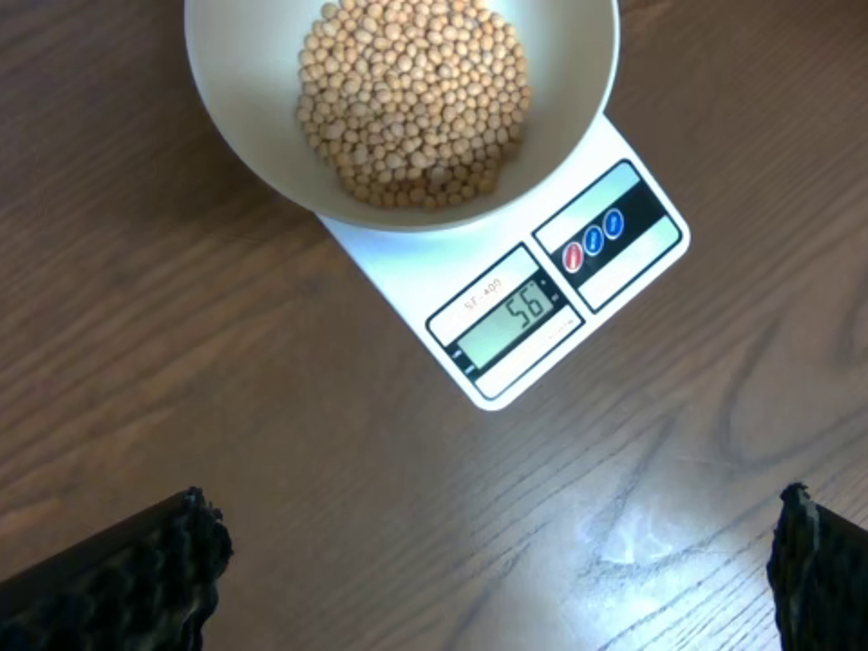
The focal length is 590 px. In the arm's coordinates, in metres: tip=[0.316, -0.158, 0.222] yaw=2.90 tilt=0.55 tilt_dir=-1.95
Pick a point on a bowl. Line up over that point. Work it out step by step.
Bowl: at (243, 33)
Spot straight below the gripper: (465, 423)
Error right in the picture ≈ -0.101 m
Error up in the picture ≈ 0.170 m
Picture right, in the arm's axes = (cos(yaw), sin(yaw)) = (cos(2.90), sin(2.90)) = (-0.971, 0.239)
Picture up, in the arm's axes = (-sin(yaw), cos(yaw)) = (-0.239, -0.971)
Move = error right × picture right + error up × picture up = -0.101 × (-0.971, 0.239) + 0.170 × (-0.239, -0.971) = (0.057, -0.189) m
Goal = tip + move = (0.316, -0.158) + (0.057, -0.189) = (0.373, -0.347) m
Distance to move = √(0.057² + (-0.189)²) = 0.197 m
Lined up before moving (within 0.02 m)? 0.197 ≥ 0.02, so no
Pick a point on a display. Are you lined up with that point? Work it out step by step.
Display: at (525, 308)
Spot straight below the gripper: (465, 423)
Error right in the picture ≈ 0.030 m
Error up in the picture ≈ 0.062 m
Picture right, in the arm's axes = (cos(yaw), sin(yaw)) = (cos(2.90), sin(2.90)) = (-0.971, 0.239)
Picture up, in the arm's axes = (-sin(yaw), cos(yaw)) = (-0.239, -0.971)
Move = error right × picture right + error up × picture up = 0.030 × (-0.971, 0.239) + 0.062 × (-0.239, -0.971) = (-0.044, -0.053) m
Goal = tip + move = (0.316, -0.158) + (-0.044, -0.053) = (0.272, -0.211) m
Distance to move = √((-0.044)² + (-0.053)²) = 0.069 m
Lined up (within 0.02 m)? 0.069 ≥ 0.02, so no
